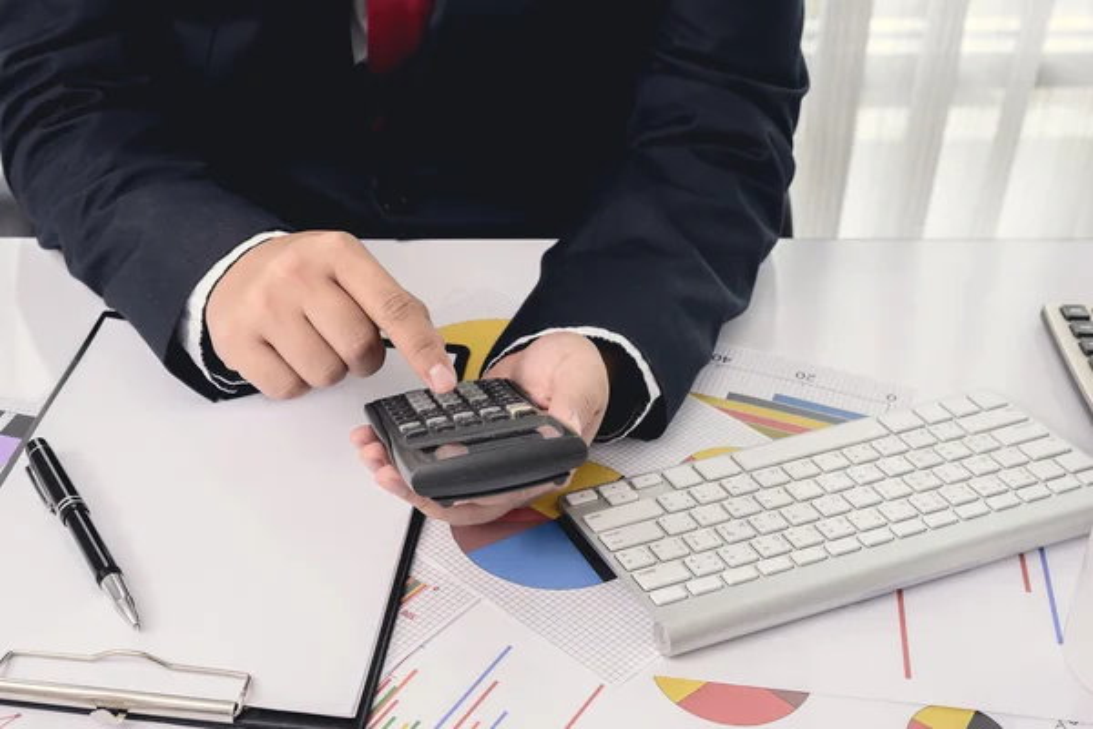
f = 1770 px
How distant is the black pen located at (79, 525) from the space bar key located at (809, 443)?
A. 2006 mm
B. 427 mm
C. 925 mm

B. 427 mm

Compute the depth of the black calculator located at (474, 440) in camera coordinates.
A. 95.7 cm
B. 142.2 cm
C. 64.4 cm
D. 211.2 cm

A. 95.7 cm

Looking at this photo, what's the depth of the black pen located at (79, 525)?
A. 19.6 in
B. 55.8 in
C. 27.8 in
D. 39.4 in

D. 39.4 in

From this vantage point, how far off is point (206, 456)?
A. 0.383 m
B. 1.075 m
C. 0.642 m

B. 1.075 m

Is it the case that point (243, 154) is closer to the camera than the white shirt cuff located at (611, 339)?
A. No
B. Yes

A. No

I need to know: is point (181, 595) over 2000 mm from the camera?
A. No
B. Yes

A. No

